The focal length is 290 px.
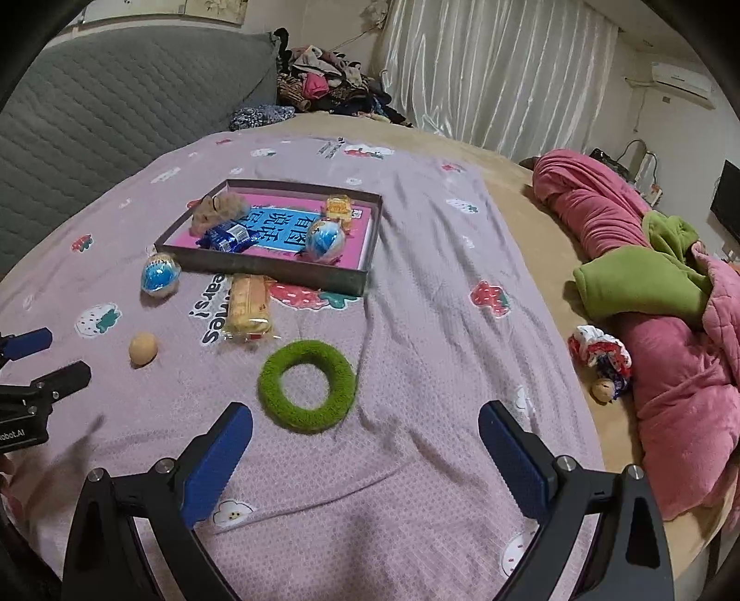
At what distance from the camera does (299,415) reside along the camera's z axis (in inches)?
7.87

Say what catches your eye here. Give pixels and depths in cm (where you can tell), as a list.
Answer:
- yellow snack pack [250, 305]: 25.4 cm
- grey padded headboard [93, 116]
- walnut [144, 350]: 21.1 cm
- dark shallow box [273, 271]: 32.1 cm
- green fuzzy ring [308, 386]

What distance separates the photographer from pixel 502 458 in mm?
86

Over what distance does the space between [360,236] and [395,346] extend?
0.688 ft

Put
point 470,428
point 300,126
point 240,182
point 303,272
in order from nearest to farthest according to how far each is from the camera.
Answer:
point 470,428
point 303,272
point 240,182
point 300,126

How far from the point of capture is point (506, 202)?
26.36 inches

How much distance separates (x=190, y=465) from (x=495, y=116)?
2908mm

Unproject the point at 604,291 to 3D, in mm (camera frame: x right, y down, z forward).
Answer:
(395, -54, 348)

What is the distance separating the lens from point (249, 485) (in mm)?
167

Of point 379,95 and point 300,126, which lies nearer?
point 300,126

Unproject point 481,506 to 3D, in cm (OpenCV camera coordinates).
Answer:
(8.9, 14.3, 17.5)

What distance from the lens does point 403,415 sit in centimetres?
22.1

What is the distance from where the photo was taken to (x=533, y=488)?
0.205 ft

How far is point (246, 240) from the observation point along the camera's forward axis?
35.0 cm

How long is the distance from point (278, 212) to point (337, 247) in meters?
0.183

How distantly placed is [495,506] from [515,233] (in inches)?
21.40

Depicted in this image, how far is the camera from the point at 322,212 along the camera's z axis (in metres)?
0.452
